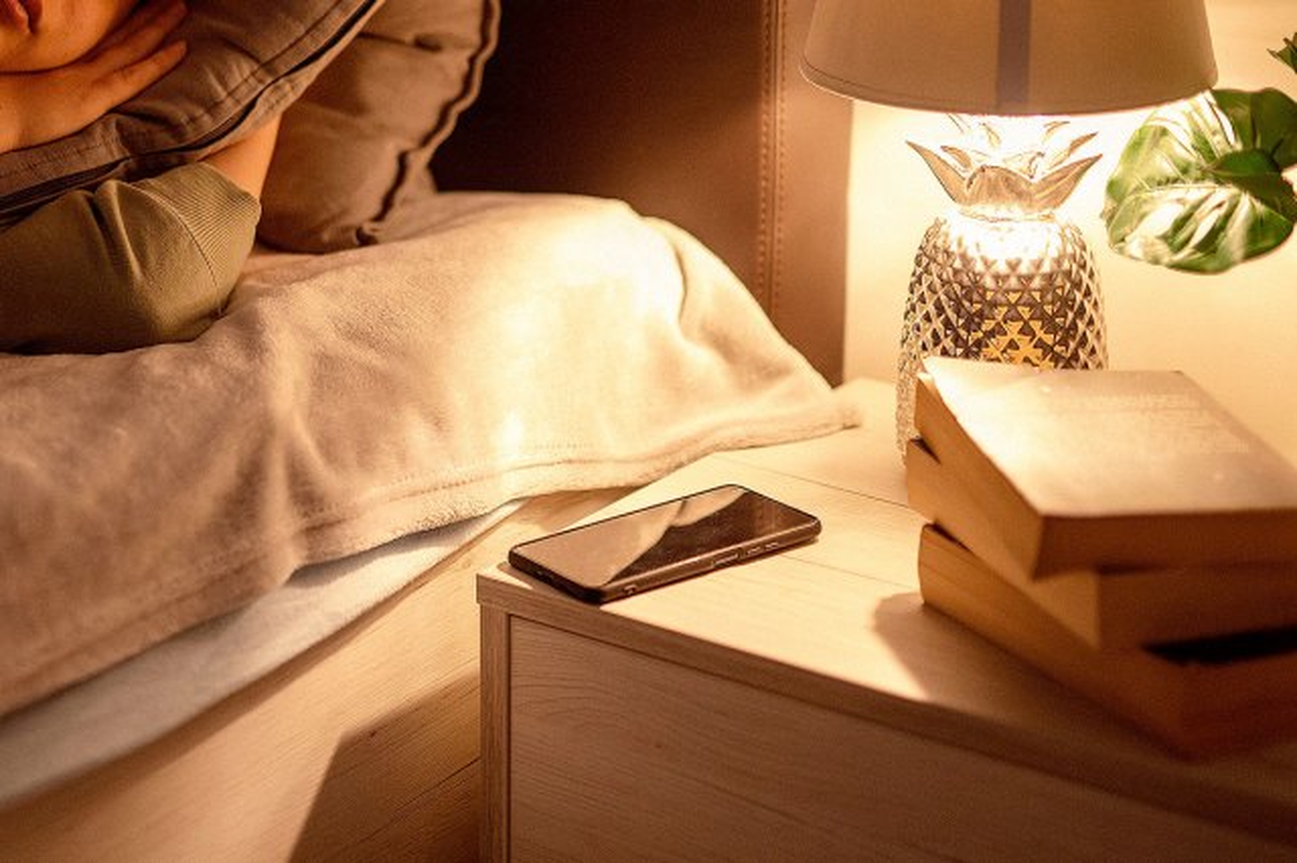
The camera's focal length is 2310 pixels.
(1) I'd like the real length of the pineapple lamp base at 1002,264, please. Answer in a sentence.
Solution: I'd guess 21 cm.
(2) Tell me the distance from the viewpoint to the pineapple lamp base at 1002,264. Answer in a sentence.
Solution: Its depth is about 138 cm.
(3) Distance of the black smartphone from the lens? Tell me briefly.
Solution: Looks like 132 cm.
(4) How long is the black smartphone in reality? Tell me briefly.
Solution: Roughly 17 cm.
